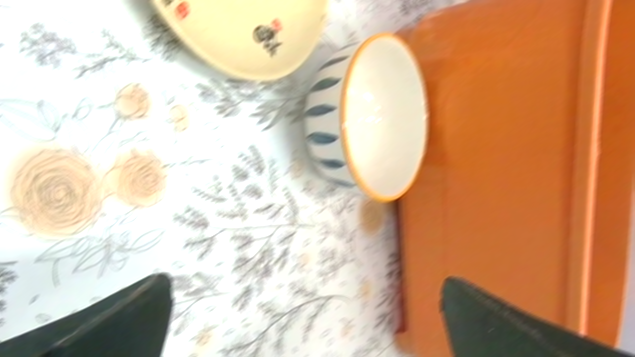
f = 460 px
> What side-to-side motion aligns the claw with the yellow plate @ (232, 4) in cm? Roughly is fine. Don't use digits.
left: four centimetres
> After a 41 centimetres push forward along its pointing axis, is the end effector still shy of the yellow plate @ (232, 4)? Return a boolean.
false
